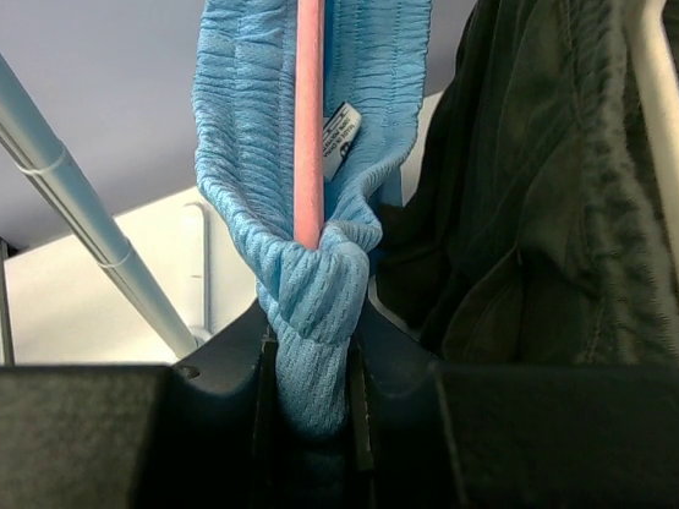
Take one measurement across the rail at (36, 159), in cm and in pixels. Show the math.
True size ≈ 2.1 cm
Edges: (20, 170), (62, 142)
Size in the image = √((62 − 20)² + (170 − 142)²) = 50 px
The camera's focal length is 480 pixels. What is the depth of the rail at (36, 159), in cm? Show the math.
Depth = focal length × true size ÷ size in the image = 480 × 2.1 ÷ 50 = 20.2 cm
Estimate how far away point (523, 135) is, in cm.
21.7
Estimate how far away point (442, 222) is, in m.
0.390
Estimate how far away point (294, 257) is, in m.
0.087
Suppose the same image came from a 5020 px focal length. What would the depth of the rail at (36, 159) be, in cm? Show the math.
Depth = focal length × true size ÷ size in the image = 5020 × 2.1 ÷ 50 = 210.8 cm
